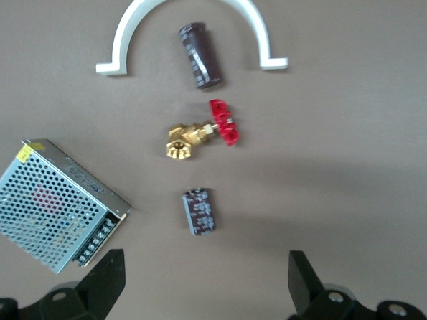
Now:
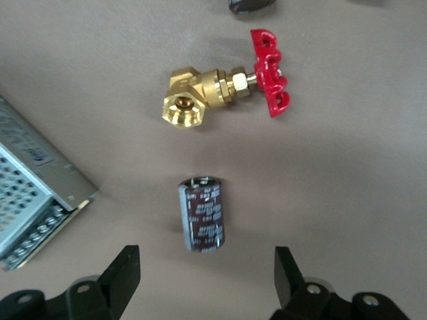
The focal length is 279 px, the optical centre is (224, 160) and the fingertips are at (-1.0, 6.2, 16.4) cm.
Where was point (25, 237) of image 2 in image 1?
[90, 242]
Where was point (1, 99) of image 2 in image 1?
[68, 158]
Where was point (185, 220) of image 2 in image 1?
[188, 216]
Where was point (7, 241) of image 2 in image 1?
[79, 246]
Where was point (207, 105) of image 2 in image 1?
[191, 144]
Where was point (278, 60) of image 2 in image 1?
[226, 115]
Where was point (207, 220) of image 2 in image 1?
[201, 214]
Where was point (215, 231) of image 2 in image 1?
[208, 220]
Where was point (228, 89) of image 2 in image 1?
[202, 134]
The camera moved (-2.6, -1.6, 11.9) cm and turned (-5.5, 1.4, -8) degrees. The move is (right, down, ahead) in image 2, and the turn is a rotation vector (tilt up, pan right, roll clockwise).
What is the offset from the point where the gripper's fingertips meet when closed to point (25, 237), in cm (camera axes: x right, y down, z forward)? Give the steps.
In image 1: (90, 242)
Lens distortion: small
Corrected for the turn = (90, 242) rotated by (5.5, -1.4, 8) degrees = (76, 195)
Parallax in x = 76 - 25 = 51 px
Pixels from centre = 76 - 224 = -148 px
Depth = (focal length * move right - pixels from centre * move ahead) / parallax = (279 * (-2.6) - (-148) * 11.9) / 51 = (-725.4 - (-1761.2)) / 51 = 1035.8 / 51 = 20.3 cm
Right of the camera ~ -14.6 cm
Down from the camera ~ 5.6 cm
Offset = (right, down, depth) - fingertips = (-14.6, 5.6, 20.3) - (-1.0, 6.2, 16.4) = (-13.6, -0.6, 3.9) cm
Would the fingertips close on that exact spot? no
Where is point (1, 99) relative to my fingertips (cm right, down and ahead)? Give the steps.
In image 1: (68, 158)
Lens distortion: small
Corrected for the turn = (68, 158) rotated by (5.5, -1.4, 8) degrees = (61, 108)
Parallax in x = 61 - 1 = 60 px
Pixels from centre = 61 - 224 = -163 px
Depth = (focal length * move right - pixels from centre * move ahead) / parallax = (279 * (-2.6) - (-163) * 11.9) / 60 = (-725.4 - (-1939.7)) / 60 = 1214.3 / 60 = 20.2 cm
Right of the camera ~ -16.3 cm
Down from the camera ~ -4.5 cm
Offset = (right, down, depth) - fingertips = (-16.3, -4.5, 20.2) - (-1.0, 6.2, 16.4) = (-15.3, -10.7, 3.8) cm
Would the fingertips close on that exact spot? no
